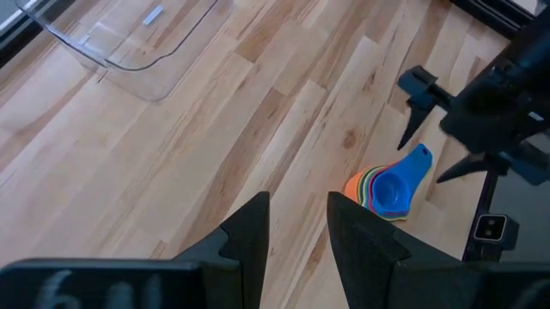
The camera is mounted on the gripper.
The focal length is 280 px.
How far are the pincers' tips from the basket at (129, 39), in inches? 17.2 inches
